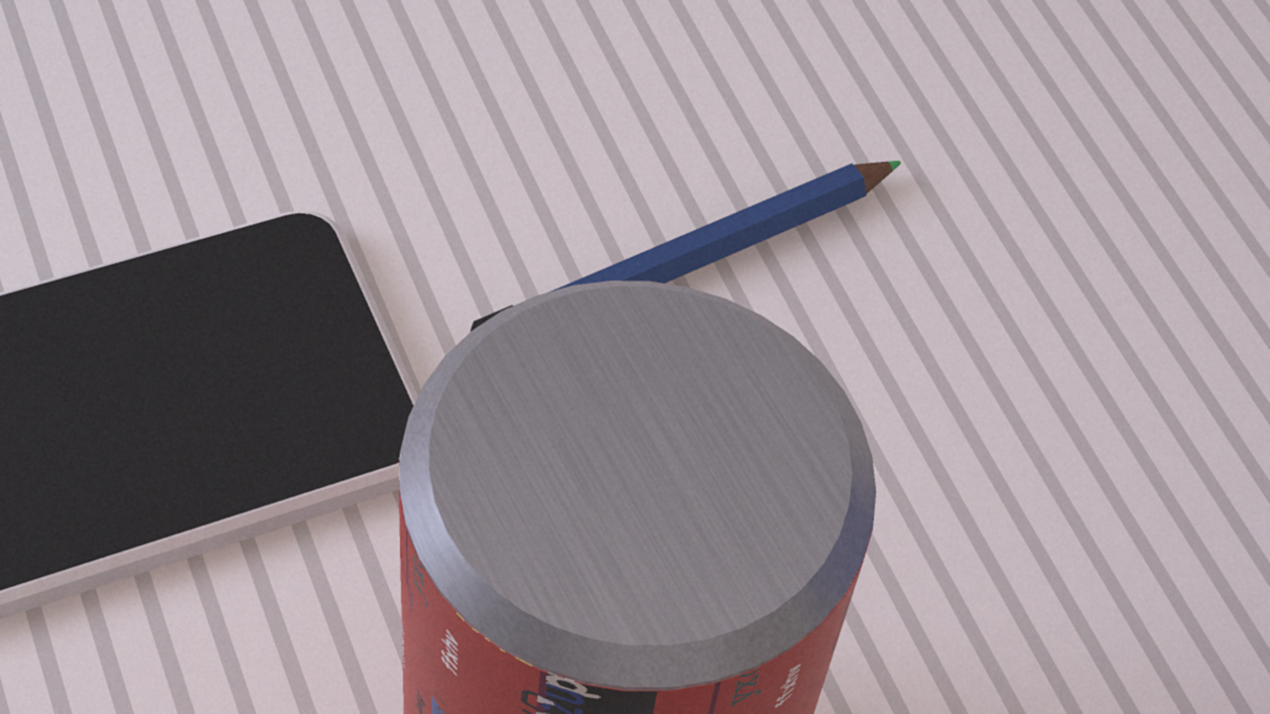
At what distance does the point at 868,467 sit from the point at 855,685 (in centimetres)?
12.3

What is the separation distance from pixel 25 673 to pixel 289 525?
5.6 centimetres

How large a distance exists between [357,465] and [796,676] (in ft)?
0.493

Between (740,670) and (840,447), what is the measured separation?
0.036m

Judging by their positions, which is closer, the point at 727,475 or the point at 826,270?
the point at 727,475

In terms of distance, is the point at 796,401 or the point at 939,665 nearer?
the point at 796,401

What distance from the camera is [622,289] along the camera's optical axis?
316mm

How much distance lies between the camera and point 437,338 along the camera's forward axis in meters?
0.457

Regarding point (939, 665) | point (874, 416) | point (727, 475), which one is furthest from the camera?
point (874, 416)

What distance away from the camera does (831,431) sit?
0.304 metres

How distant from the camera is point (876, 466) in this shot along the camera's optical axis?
1.468 ft

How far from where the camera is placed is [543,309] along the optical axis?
1.025 ft

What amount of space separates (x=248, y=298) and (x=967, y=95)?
174mm

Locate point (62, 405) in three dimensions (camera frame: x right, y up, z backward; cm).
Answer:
(-11.3, -0.9, -43.1)

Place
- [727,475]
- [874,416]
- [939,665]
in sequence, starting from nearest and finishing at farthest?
1. [727,475]
2. [939,665]
3. [874,416]

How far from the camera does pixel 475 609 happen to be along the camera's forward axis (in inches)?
11.30

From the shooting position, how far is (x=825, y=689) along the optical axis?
41.7 cm

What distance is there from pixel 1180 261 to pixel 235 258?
0.205 meters

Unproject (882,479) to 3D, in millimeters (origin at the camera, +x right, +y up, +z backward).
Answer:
(50, -25, -446)

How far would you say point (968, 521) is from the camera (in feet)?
1.449

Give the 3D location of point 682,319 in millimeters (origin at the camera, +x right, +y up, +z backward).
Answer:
(7, 5, -313)

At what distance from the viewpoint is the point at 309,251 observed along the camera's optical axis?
1.501 feet
